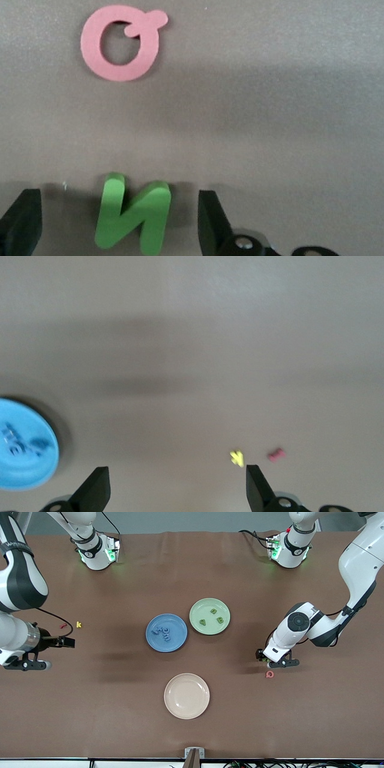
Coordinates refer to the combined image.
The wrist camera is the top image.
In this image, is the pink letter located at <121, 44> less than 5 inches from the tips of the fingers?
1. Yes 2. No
1
